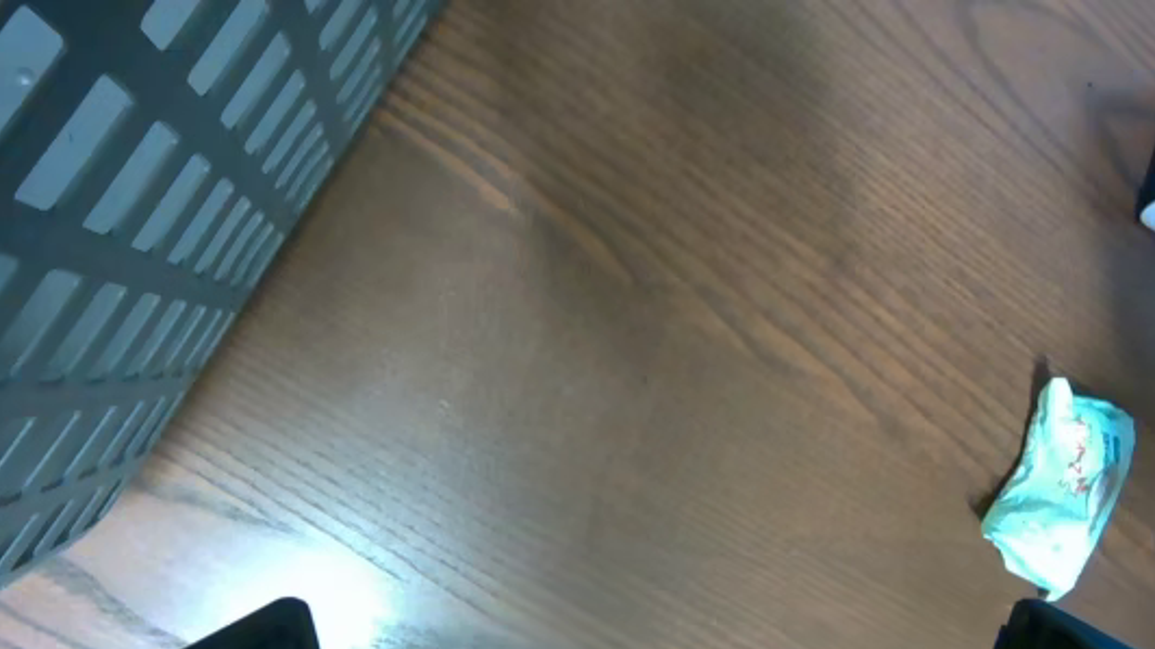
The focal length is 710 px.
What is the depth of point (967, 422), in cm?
41.2
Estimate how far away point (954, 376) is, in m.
0.410
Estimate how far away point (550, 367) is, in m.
0.356
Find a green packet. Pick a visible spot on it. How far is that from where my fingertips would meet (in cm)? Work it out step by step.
Where the fingertips would meet: at (644, 642), depth ≈ 9.5 cm
Green packet: at (1049, 511), depth ≈ 42.1 cm
Ahead = object depth − fingertip depth = 42.1 − 9.5 = 32.6 cm
Right of the fingertips ≈ 24.0 cm
Down from the fingertips ≈ 3.7 cm
Total distance = √(ahead² + right² + down²) = √(32.6² + 24.0² + 3.7²) = 40.7 cm
